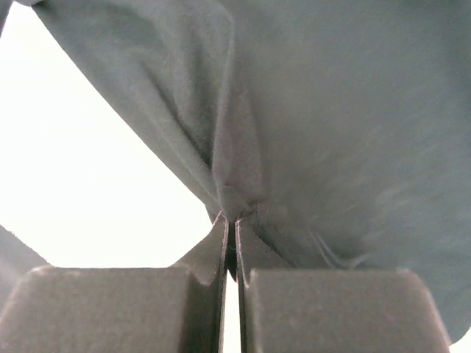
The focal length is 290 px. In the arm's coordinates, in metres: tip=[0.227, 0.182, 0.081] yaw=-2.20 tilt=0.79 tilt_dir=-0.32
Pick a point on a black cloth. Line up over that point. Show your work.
Black cloth: at (311, 118)
Spot straight below the gripper: (257, 197)
Error right in the picture ≈ 0.035 m
Error up in the picture ≈ 0.053 m
Picture right, in the arm's axes = (cos(yaw), sin(yaw)) = (cos(-2.20), sin(-2.20)) = (-0.589, -0.808)
Picture up, in the arm's axes = (-sin(yaw), cos(yaw)) = (0.808, -0.589)
Move = error right · picture right + error up · picture up = 0.035 · (-0.589, -0.808) + 0.053 · (0.808, -0.589) = (0.022, -0.059) m
New position = tip + move = (0.227, 0.182) + (0.022, -0.059) = (0.249, 0.123) m
Length of the move = √(0.022² + (-0.059)²) = 0.063 m
Lined up before moving (within 0.02 m)? 0.063 ≥ 0.02, so no
